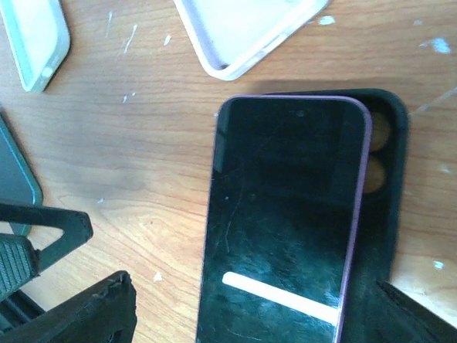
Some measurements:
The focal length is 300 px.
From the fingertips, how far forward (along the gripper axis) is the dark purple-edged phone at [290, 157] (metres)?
0.05

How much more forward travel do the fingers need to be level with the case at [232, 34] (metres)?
0.11

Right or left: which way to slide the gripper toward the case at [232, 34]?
left

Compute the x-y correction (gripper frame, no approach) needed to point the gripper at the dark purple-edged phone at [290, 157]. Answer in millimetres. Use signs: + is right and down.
[+16, -24]

